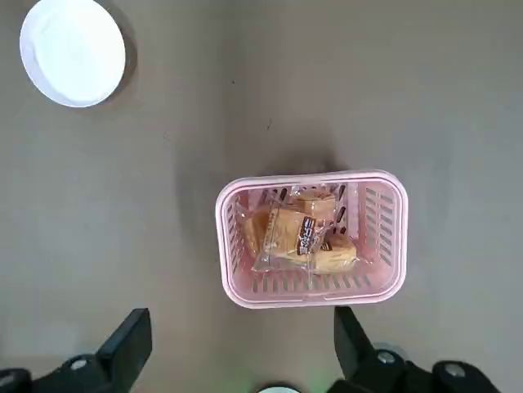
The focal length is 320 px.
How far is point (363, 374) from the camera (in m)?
0.091
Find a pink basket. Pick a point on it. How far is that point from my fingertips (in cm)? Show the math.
Where the fingertips would meet: pixel (245, 309), depth: about 15.6 cm
Pink basket: pixel (233, 270), depth: about 48.9 cm
Ahead = object depth - fingertip depth = 48.9 - 15.6 = 33.3 cm
Right of the fingertips: about -3.6 cm
Down from the fingertips: about 5.7 cm
Total distance = sqrt(ahead^2 + right^2 + down^2) = sqrt(33.3^2 + (-3.6)^2 + 5.7^2) = 34.0 cm
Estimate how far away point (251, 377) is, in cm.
68.4
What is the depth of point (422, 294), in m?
0.632
